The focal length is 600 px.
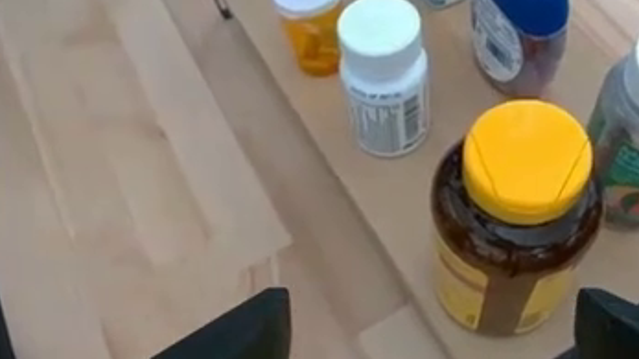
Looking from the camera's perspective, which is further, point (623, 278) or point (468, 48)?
point (468, 48)

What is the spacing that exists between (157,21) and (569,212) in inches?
16.73

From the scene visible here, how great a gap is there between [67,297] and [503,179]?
0.327m

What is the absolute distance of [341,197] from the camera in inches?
16.63

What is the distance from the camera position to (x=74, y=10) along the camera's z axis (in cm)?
56.6

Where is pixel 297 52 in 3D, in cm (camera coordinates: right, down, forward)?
(-1.3, -8.2, 39.8)

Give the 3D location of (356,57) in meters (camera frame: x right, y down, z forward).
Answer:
(0.020, -0.063, 0.315)

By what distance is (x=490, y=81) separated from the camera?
39.1cm

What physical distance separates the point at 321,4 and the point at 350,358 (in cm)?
21.5

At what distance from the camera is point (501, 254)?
0.749 feet

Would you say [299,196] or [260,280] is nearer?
[260,280]

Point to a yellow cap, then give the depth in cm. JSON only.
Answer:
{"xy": [523, 214], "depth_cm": 20.9}

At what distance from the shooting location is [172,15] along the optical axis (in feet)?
1.778

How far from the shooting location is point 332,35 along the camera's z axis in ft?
1.249

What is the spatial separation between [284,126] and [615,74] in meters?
0.252

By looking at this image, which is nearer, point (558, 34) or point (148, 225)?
point (558, 34)

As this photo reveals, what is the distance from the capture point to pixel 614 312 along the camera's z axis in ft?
0.290

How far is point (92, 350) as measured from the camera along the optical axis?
0.400 m
